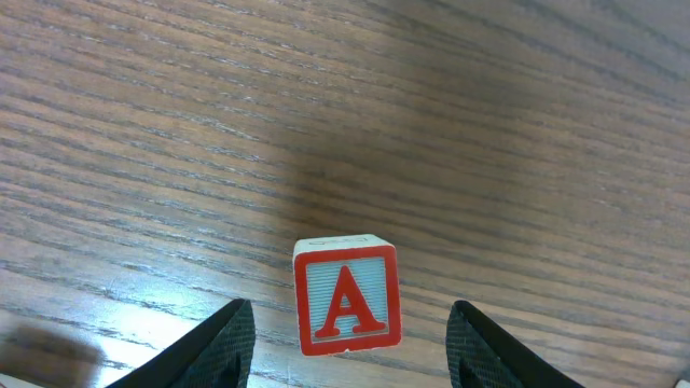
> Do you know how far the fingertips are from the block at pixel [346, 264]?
1.4 cm
